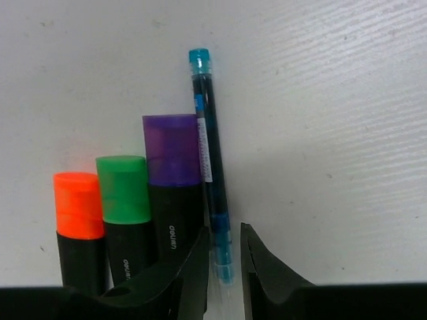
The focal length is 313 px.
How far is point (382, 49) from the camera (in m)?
0.13
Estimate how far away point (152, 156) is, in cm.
14.5
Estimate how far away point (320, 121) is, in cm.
13.8
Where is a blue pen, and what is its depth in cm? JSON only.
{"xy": [209, 142], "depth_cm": 14.4}
